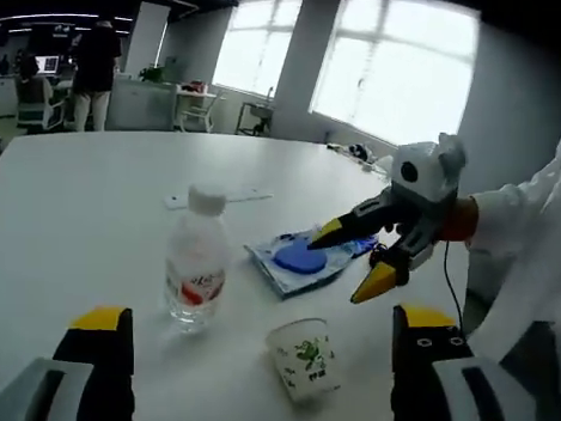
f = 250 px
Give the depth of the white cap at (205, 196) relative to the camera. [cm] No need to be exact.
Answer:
19 cm
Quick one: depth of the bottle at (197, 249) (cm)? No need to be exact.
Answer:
21 cm
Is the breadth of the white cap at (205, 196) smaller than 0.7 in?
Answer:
Nope
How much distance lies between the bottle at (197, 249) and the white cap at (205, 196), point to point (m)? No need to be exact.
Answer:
0.05 m
